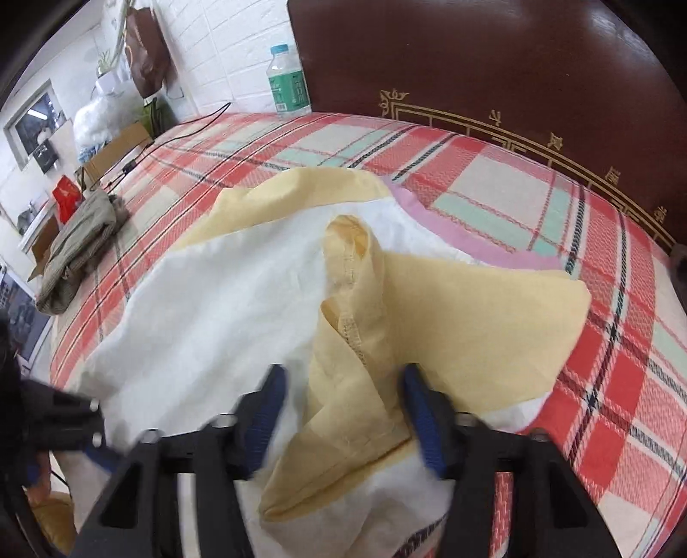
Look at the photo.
Question: Which lies at the greater depth: the yellow fabric at 356,378 or the spot at 266,176?
Answer: That would be the spot at 266,176.

Question: Would the spot at 270,197 be more than 30 cm from the camera in this shot?
Answer: no

Question: How far does the camera sit from the spot at 332,420?
Answer: It's roughly 9.3 cm from the lens.

Question: Does the spot at 186,121 lie beyond 40 cm of the camera?
Answer: yes

Question: What's the range from the camera to the spot at 299,497?
Answer: It's 8.4 cm away.

Question: Roughly how much farther back than the spot at 500,482 is the spot at 529,361?
Answer: Roughly 2.1 cm farther from the camera.

